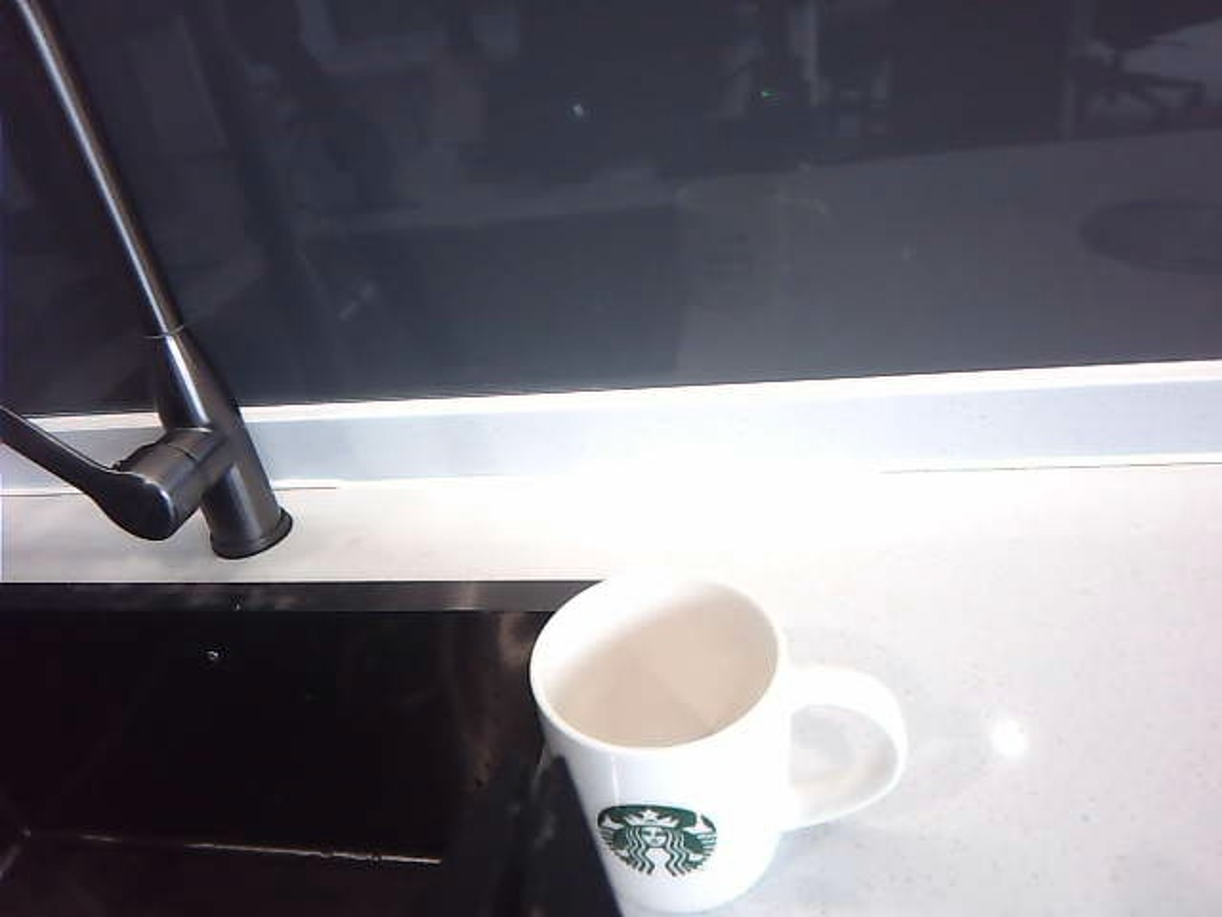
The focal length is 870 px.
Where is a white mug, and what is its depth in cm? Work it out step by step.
Position in the image: (642, 650)
Edge pixels: (655, 577), (776, 843)
Size in the image = √((776 - 655)² + (843 - 577)²) = 292 px
True size ≈ 10.0 cm
Depth = focal length × true size / size in the image = 870 × 10.0 / 292 = 29.8 cm
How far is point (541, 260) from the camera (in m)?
0.50
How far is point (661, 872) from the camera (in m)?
0.29
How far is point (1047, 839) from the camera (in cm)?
31.0
